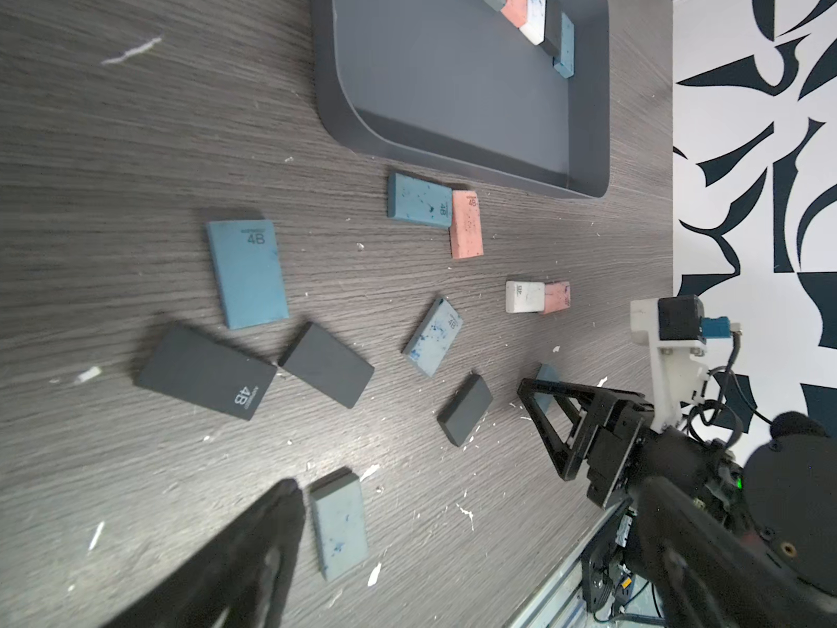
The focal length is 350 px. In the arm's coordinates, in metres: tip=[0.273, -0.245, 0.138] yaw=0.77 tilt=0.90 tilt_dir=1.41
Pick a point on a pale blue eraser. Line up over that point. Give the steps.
Pale blue eraser: pixel (339, 522)
Where the gripper would land: (296, 411)
Error right in the picture ≈ 0.020 m
Error up in the picture ≈ -0.058 m
Picture right, in the arm's axes = (cos(yaw), sin(yaw)) = (cos(0.77), sin(0.77)) = (0.718, 0.696)
Picture up, in the arm's axes = (-sin(yaw), cos(yaw)) = (-0.696, 0.718)
Move = error right × picture right + error up × picture up = 0.020 × (0.718, 0.696) + (-0.058) × (-0.696, 0.718) = (0.055, -0.028) m
Target = tip + move = (0.273, -0.245) + (0.055, -0.028) = (0.328, -0.273) m
Length of the move = √(0.055² + (-0.028)²) = 0.062 m
Already lined up (within 0.02 m)? 0.062 ≥ 0.02, so no
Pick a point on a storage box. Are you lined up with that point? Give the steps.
Storage box: pixel (458, 98)
Where the gripper would land: (296, 411)
Error right in the picture ≈ 0.105 m
Error up in the picture ≈ 0.190 m
Picture right, in the arm's axes = (cos(yaw), sin(yaw)) = (cos(0.77), sin(0.77)) = (0.718, 0.696)
Picture up, in the arm's axes = (-sin(yaw), cos(yaw)) = (-0.696, 0.718)
Move = error right × picture right + error up × picture up = 0.105 × (0.718, 0.696) + 0.190 × (-0.696, 0.718) = (-0.057, 0.209) m
Target = tip + move = (0.273, -0.245) + (-0.057, 0.209) = (0.216, -0.036) m
Length of the move = √((-0.057)² + 0.209²) = 0.217 m
Lined up (within 0.02 m)? 0.217 ≥ 0.02, so no
